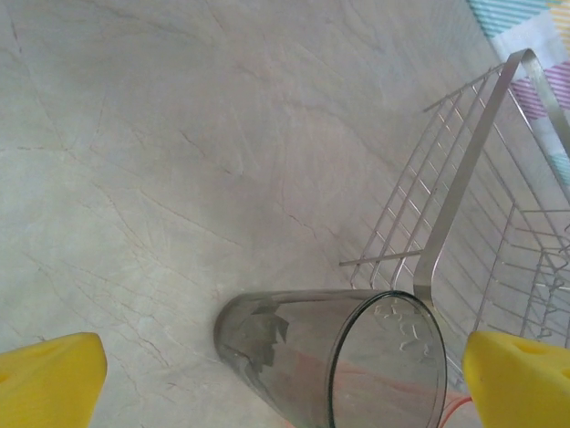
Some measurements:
### Distance of the surface at 467,242 from the lens in cm?
~47.0 cm

### How far is the surface at 295,149 from me, looking through this camera in cm?
~32.1 cm

### Camera-to-surface at 22,137 range in cm?
~20.5 cm

### What's the z-distance of the surface at 98,236 from the camera in cm?
~22.3 cm

### Looking at this photo, what's the depth of the surface at 433,99 in cm?
~45.9 cm

### what is distance of the surface at 217,314 to the camera
In cm, please.
~26.4 cm

